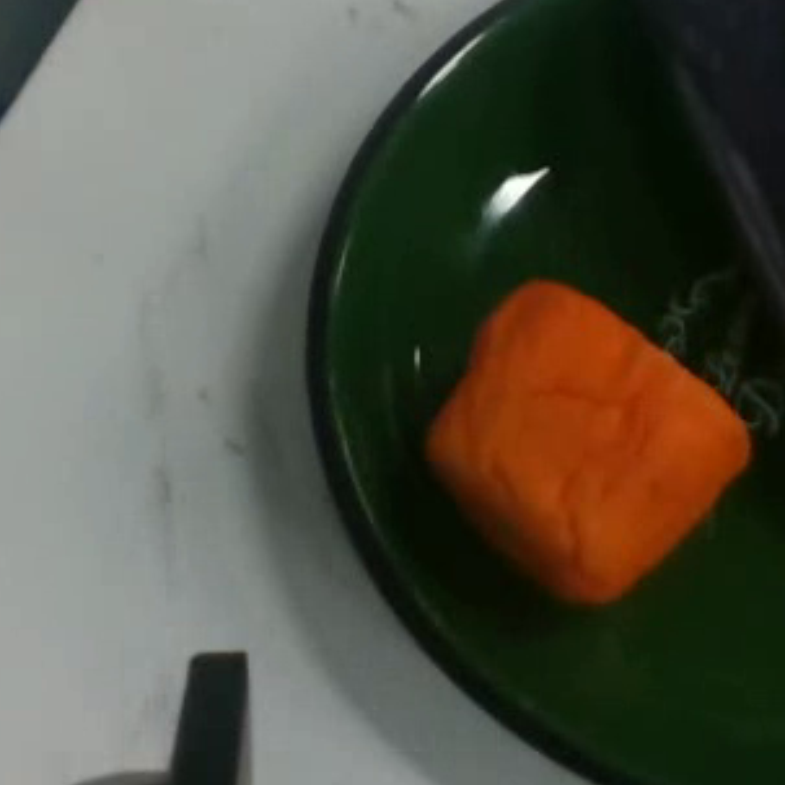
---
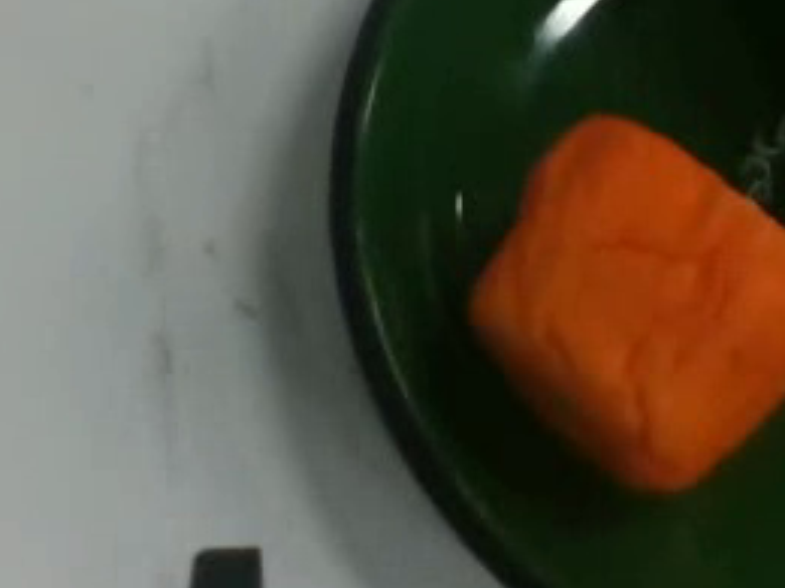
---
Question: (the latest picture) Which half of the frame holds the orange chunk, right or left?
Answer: right

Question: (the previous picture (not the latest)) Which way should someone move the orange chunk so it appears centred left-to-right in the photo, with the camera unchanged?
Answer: left

